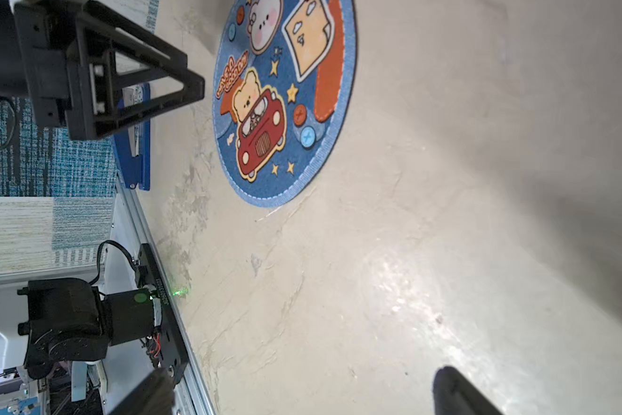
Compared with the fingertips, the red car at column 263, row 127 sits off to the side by 0.04 m left.
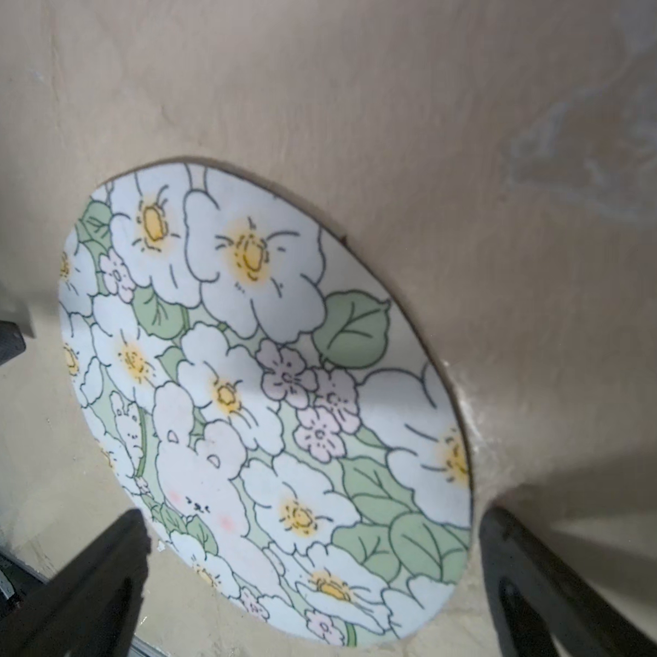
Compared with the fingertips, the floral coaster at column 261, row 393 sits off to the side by 0.02 m left.
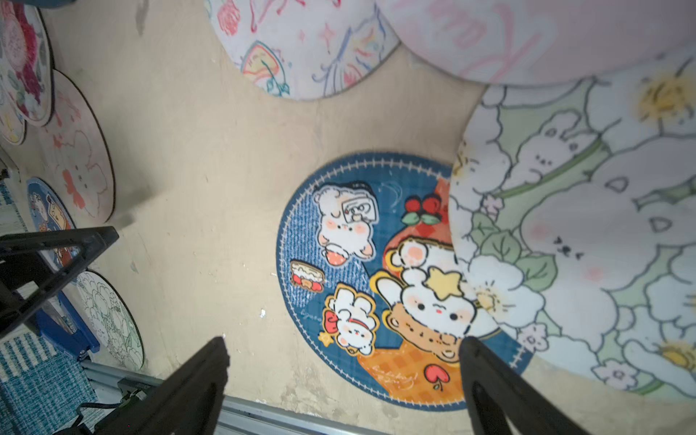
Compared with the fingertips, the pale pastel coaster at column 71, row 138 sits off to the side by 0.35 m left.
